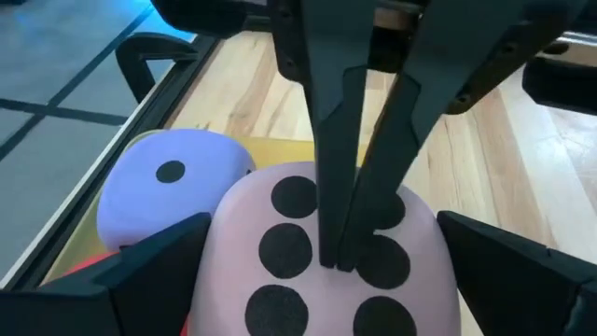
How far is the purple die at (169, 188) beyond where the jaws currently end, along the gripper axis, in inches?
2.4 inches from the fingertips.
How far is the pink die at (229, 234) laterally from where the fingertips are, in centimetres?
3.2 centimetres to the left to line up with the pink die at (229, 234).
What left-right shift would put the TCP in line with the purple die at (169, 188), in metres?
Around 0.085 metres to the left.
